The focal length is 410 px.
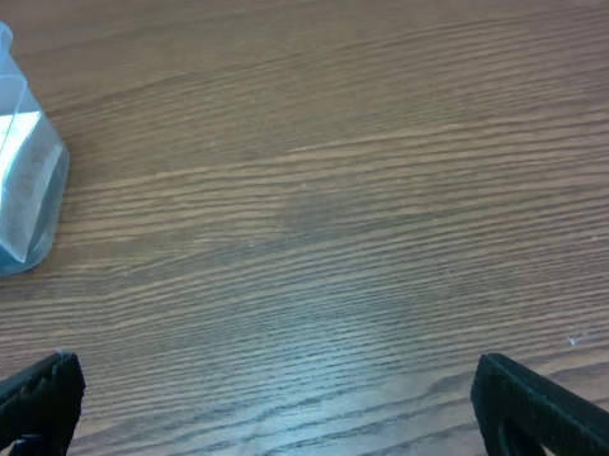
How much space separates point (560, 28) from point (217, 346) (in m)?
0.368

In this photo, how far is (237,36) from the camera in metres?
0.386

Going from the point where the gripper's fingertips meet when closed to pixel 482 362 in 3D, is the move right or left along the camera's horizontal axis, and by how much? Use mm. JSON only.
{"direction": "right", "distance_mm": 47}

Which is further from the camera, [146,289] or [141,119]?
[141,119]

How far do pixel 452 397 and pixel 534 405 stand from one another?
0.126m

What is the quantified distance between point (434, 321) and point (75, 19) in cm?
48.4

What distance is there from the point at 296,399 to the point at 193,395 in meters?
0.050

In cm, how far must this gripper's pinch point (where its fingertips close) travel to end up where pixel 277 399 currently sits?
10.9

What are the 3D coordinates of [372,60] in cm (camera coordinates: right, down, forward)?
(5.6, -14.0, 34.6)

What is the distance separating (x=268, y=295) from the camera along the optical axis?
0.225m

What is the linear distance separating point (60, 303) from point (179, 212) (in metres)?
0.089

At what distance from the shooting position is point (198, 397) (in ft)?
0.642

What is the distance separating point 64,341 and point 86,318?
0.054 feet

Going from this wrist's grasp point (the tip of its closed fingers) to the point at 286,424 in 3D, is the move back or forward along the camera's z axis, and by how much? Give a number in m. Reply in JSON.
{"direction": "forward", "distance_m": 0.092}

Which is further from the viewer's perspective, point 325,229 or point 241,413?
point 325,229

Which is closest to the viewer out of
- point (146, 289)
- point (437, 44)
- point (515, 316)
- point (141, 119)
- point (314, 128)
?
point (515, 316)

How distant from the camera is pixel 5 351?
0.215 metres

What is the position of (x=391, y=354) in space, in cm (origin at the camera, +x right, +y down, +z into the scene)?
(4.2, 6.1, 20.3)

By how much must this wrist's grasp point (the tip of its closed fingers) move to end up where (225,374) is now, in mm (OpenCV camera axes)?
(-32, 38, 107)

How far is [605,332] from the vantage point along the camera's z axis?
0.204 metres

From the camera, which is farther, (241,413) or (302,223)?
(302,223)

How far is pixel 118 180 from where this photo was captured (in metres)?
0.286

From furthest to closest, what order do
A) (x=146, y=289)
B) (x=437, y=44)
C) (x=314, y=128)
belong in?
1. (x=437, y=44)
2. (x=314, y=128)
3. (x=146, y=289)

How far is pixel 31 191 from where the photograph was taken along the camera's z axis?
247 mm

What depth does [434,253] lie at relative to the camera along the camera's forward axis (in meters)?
0.234

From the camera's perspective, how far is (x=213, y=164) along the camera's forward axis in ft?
0.946

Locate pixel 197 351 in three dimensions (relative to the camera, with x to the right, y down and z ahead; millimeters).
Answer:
(-56, 64, 209)
